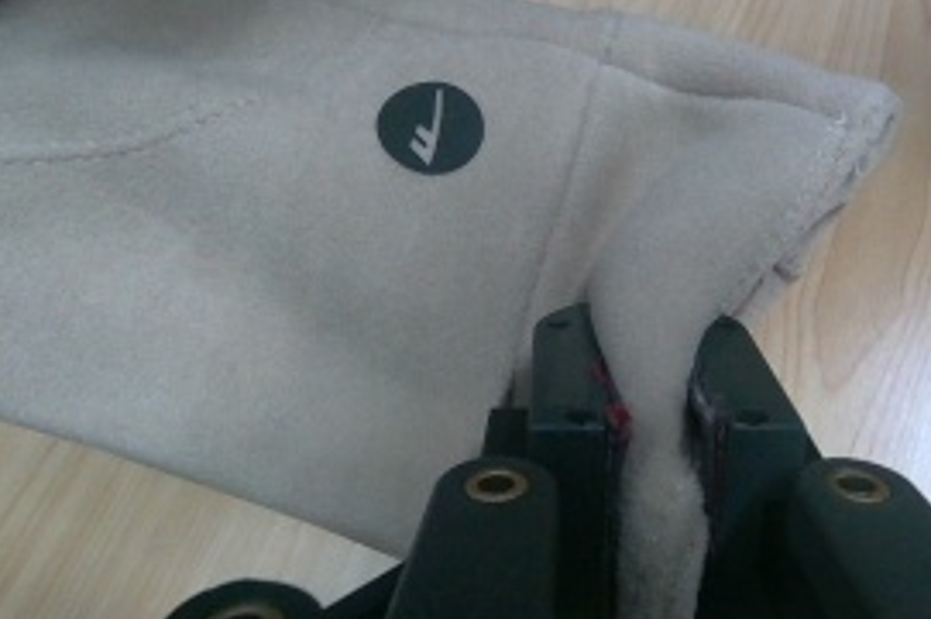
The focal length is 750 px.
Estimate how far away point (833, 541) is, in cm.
6.4
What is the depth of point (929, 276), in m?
0.21
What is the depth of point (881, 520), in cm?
6.7
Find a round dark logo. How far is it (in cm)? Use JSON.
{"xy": [427, 122], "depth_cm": 15.8}
